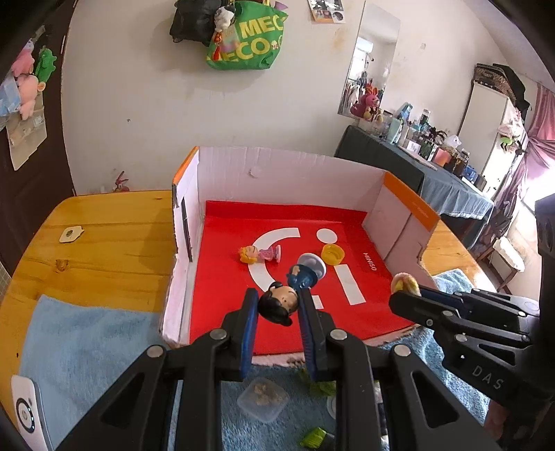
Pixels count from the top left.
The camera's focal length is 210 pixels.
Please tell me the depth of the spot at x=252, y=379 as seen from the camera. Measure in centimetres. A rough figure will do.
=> ~15 centimetres
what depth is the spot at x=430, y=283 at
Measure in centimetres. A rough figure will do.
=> ~20 centimetres
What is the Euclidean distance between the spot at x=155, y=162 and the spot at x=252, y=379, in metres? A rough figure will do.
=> ~1.27 metres
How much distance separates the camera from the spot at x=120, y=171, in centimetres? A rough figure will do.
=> ~100 centimetres
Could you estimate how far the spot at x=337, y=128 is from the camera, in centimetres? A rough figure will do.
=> ~116 centimetres
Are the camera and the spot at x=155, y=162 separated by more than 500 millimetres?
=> yes
